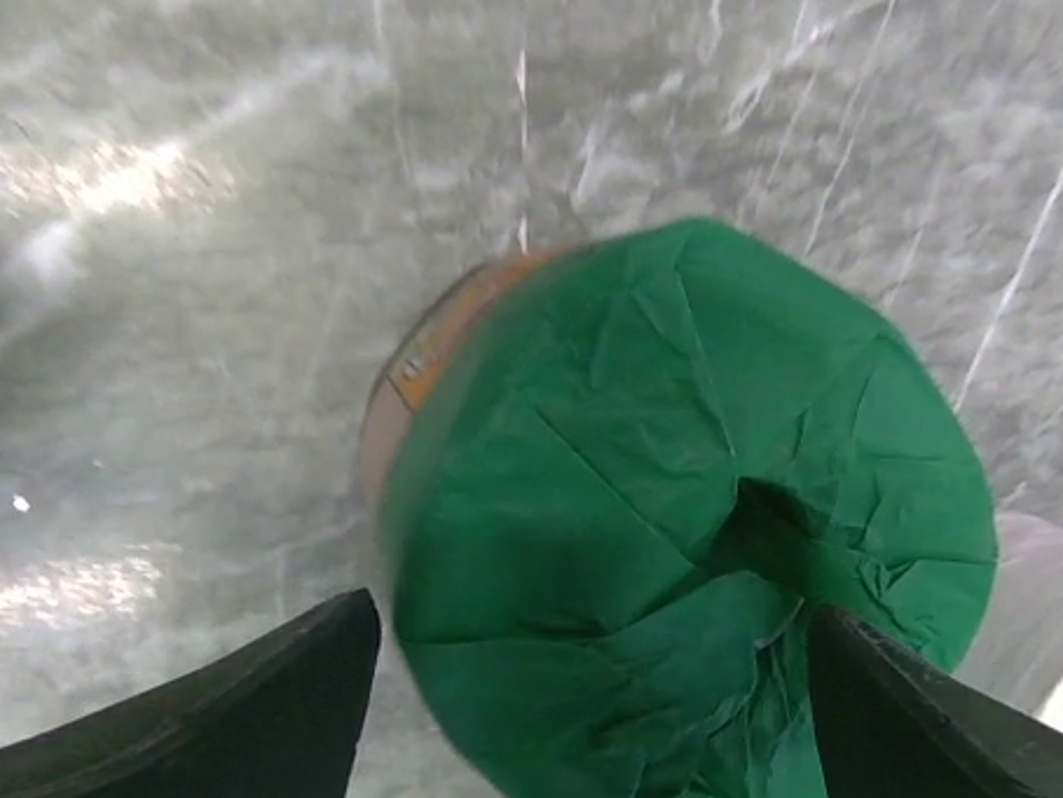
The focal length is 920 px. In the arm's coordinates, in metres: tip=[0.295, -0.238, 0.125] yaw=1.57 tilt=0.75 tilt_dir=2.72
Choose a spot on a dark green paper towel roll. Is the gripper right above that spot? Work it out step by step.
Dark green paper towel roll: at (675, 553)
Spot straight below the gripper: (588, 620)
Error right in the image: about 0.014 m
Error up in the image: about 0.010 m
Image right, in the arm's axes = (cos(yaw), sin(yaw)) = (cos(1.57), sin(1.57)) = (0.001, 1.000)
Image up, in the arm's axes = (-sin(yaw), cos(yaw)) = (-1.000, 0.001)
Move = error right * image right + error up * image up = 0.014 * (0.001, 1.000) + 0.010 * (-1.000, 0.001) = (-0.010, 0.014) m
Goal = tip + move = (0.295, -0.238) + (-0.010, 0.014) = (0.285, -0.224) m
Length of the move = sqrt((-0.010)^2 + 0.014^2) = 0.017 m
Lined up (within 0.02 m)? 0.017 < 0.02, so yes
